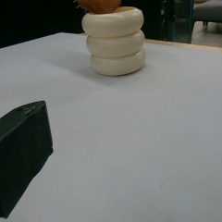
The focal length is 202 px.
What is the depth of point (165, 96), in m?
0.282
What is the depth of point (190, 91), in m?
0.287
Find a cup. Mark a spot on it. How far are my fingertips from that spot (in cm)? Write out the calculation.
Where the fingertips would meet: pixel (151, 122), depth ≈ 11.2 cm
Cup: pixel (117, 42), depth ≈ 31.7 cm
Forward = object depth - fingertip depth = 31.7 - 11.2 = 20.5 cm
Right of the fingertips ≈ -3.8 cm
Down from the fingertips ≈ -11.5 cm
Straight-line distance = √(forward² + right² + down²) = √(20.5² + (-3.8)² + (-11.5)²) = 23.8 cm
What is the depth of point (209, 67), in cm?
35.8
